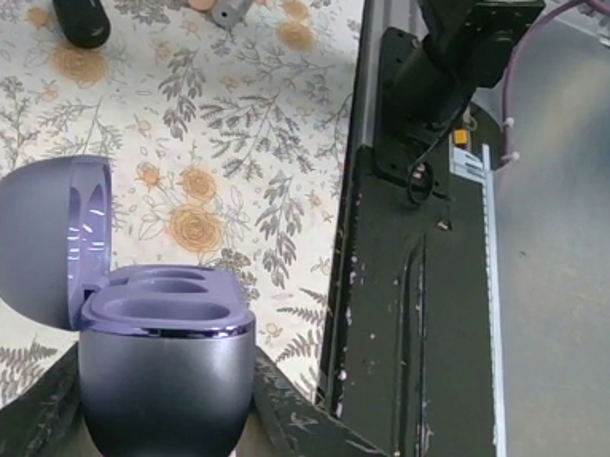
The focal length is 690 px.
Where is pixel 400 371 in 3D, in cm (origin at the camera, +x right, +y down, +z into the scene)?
(6.5, 10.2, 50.1)

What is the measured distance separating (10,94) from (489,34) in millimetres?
361

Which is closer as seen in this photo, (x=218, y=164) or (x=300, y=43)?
(x=218, y=164)

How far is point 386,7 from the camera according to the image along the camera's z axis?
2.478 feet

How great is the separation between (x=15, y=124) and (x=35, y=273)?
0.427m

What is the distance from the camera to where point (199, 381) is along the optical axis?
0.095m

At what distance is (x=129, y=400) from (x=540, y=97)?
2.460 ft

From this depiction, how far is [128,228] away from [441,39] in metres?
0.288

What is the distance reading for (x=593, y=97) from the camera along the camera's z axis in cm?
81.9

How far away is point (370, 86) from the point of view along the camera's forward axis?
665 mm

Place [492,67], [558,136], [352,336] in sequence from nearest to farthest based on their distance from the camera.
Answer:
[352,336] < [492,67] < [558,136]

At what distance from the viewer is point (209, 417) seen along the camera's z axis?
0.097 m

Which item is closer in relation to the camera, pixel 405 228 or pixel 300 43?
pixel 405 228

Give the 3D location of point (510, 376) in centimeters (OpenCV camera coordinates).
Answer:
(15.0, 11.2, 54.2)

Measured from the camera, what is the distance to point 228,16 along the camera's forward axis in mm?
623

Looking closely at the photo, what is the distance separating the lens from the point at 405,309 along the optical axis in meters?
0.535

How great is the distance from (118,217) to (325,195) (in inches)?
6.95

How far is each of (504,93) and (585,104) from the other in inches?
4.63

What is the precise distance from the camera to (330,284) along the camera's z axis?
525 mm

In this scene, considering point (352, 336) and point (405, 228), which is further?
point (405, 228)

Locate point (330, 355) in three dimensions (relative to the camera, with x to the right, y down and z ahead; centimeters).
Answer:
(1.6, 9.0, 48.7)

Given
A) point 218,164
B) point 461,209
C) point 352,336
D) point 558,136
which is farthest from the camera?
point 558,136

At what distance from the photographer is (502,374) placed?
1.772 ft
